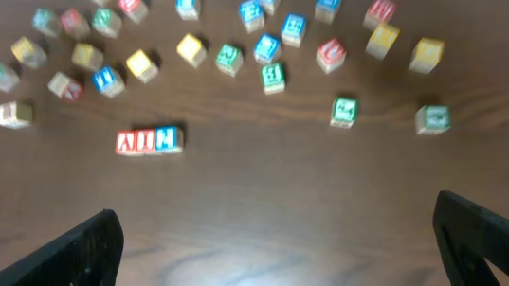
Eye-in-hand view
* **the green-framed cube at (x=344, y=110) lateral side vs the fingertips:** Right.
* **hand lateral shift for the block at (x=433, y=118):** 0.213 m right.
* **the block at (x=433, y=118) approach depth from the gripper tips:** 0.286 m.
* **fingertip advance needed to reach the green-framed cube at (x=344, y=110):** 0.306 m.
